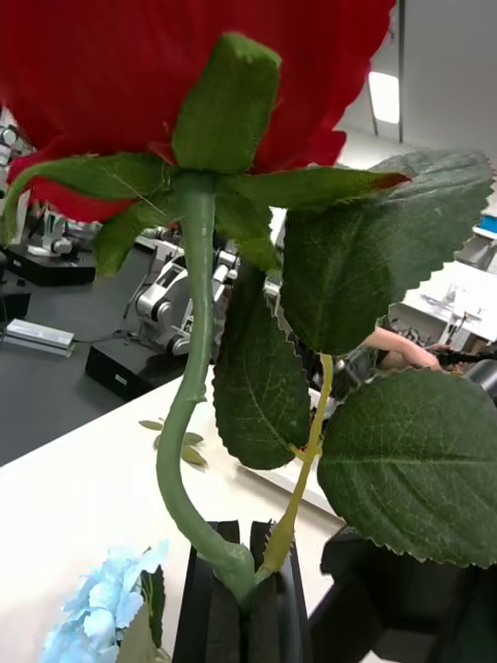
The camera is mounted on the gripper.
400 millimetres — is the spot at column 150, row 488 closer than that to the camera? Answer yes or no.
No.

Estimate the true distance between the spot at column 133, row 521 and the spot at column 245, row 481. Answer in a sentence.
The 3D distance between the spot at column 133, row 521 and the spot at column 245, row 481 comes to 225 millimetres.

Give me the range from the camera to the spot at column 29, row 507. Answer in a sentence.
Relative to the camera, the spot at column 29, row 507 sits at a depth of 510 millimetres.

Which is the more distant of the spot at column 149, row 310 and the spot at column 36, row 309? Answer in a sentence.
Of the spot at column 149, row 310 and the spot at column 36, row 309, the camera is farther from the spot at column 36, row 309.

